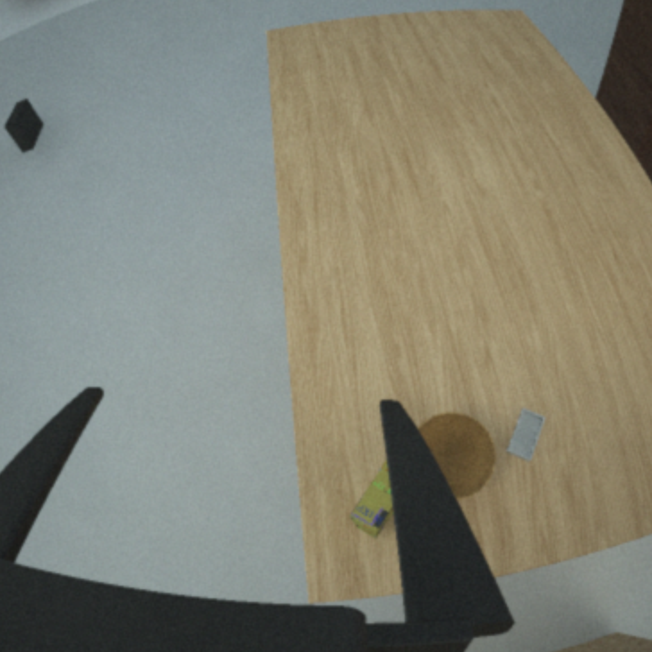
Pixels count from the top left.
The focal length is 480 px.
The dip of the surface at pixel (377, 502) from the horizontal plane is 0 degrees.
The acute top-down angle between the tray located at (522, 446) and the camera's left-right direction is 63 degrees.
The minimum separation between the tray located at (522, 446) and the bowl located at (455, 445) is 4.5 cm.
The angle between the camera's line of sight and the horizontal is 62 degrees.
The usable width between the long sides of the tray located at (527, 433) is 3.1 cm.
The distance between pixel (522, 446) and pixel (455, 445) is 10.0 cm.
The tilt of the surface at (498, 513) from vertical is 90 degrees.
